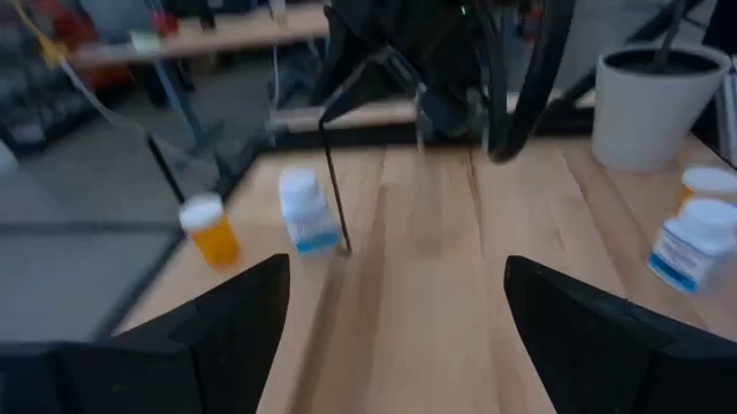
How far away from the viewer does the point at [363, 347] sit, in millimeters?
I'd say 365 mm.
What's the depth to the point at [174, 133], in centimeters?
310.0 cm from the camera.
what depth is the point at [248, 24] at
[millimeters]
I'd say 2448 mm.
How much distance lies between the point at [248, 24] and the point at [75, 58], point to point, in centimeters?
Just about 108.6 cm.
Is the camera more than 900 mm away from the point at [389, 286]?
No
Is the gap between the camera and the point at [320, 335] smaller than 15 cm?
No
